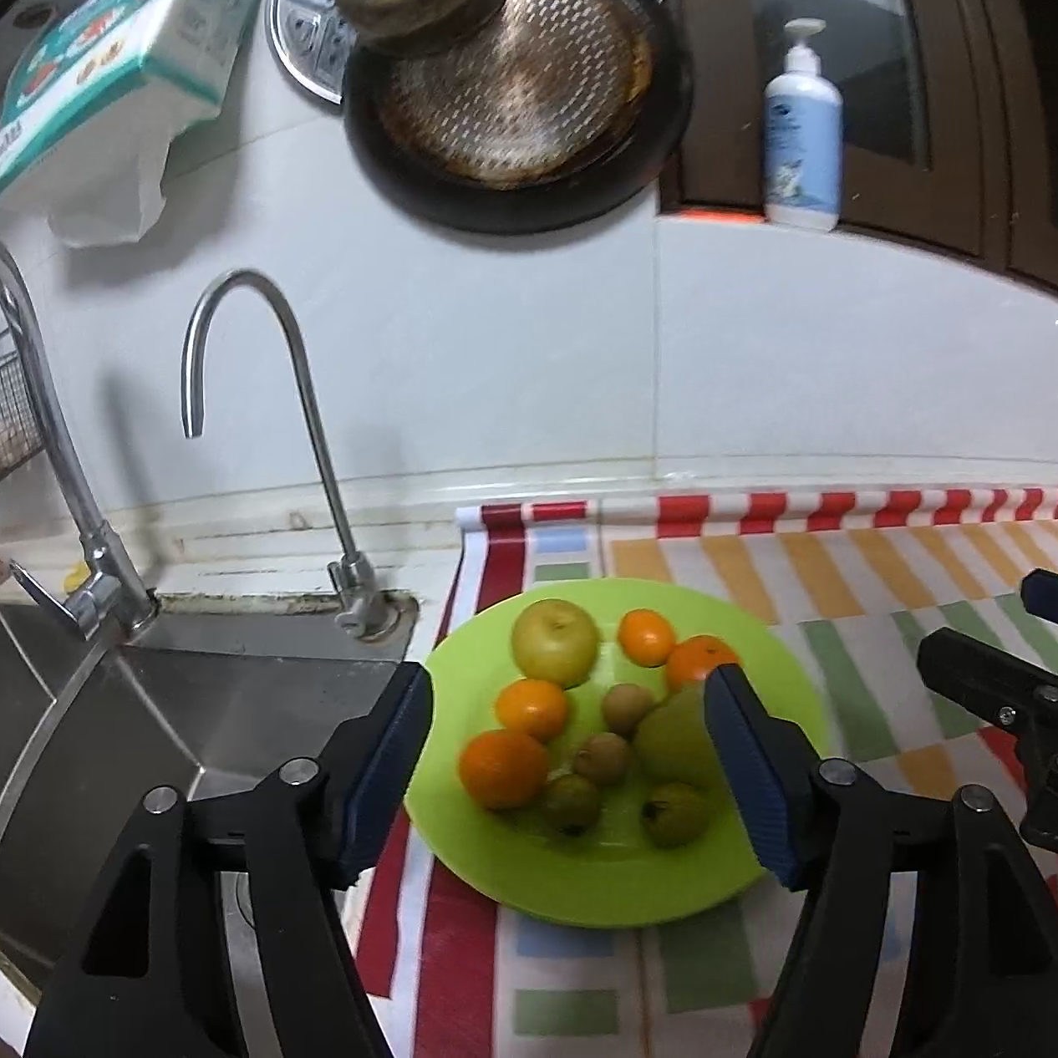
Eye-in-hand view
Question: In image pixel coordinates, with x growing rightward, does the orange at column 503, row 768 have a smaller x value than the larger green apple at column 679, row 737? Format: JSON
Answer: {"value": "yes"}

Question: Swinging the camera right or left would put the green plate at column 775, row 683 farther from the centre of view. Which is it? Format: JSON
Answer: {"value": "left"}

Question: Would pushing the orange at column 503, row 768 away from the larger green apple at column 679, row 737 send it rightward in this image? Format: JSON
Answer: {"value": "no"}

